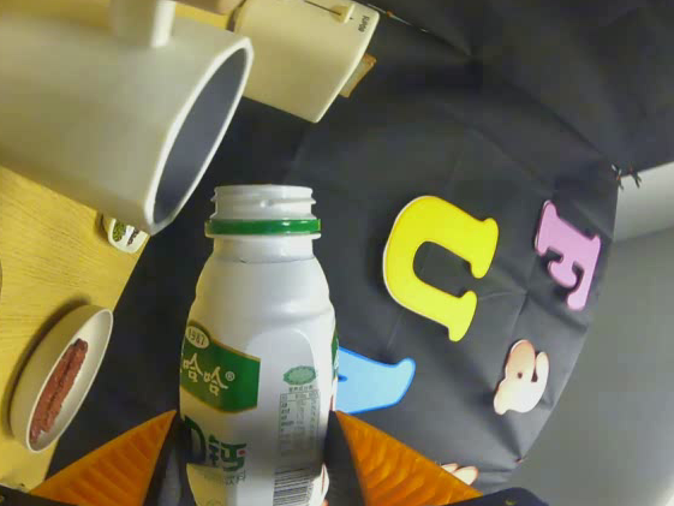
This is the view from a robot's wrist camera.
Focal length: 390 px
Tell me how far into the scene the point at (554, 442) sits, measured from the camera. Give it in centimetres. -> 122.4
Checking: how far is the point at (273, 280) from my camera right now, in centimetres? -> 11.0
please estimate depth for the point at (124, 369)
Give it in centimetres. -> 67.7
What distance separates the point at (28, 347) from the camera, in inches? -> 9.4
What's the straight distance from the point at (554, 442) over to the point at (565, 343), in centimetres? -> 49.8
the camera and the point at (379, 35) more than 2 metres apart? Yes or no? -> No.
